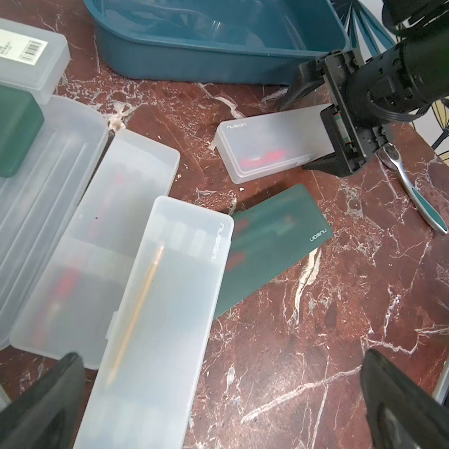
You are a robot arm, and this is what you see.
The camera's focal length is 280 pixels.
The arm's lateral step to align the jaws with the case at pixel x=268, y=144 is 2in to the right.
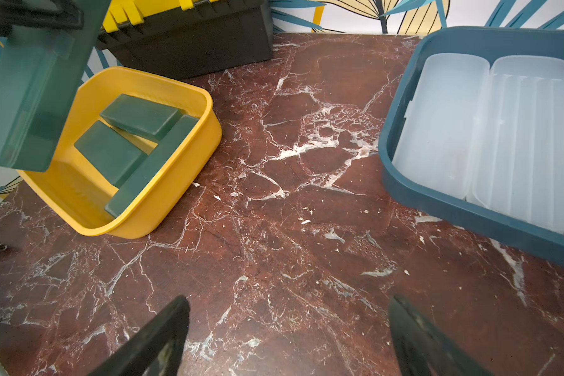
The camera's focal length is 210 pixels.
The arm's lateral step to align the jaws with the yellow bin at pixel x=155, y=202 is 7in to the left.
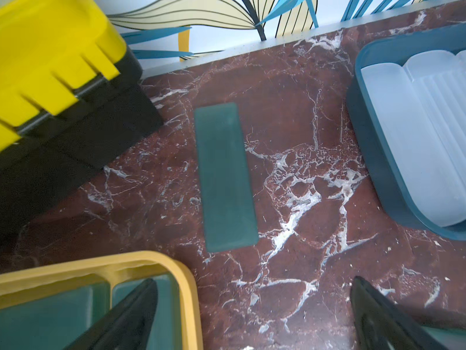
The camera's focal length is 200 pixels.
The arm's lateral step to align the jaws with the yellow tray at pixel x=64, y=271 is 7in to the left.
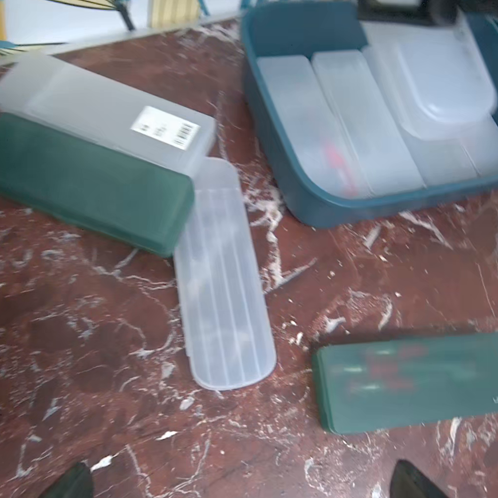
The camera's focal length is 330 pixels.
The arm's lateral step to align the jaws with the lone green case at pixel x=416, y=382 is 6in to the right.
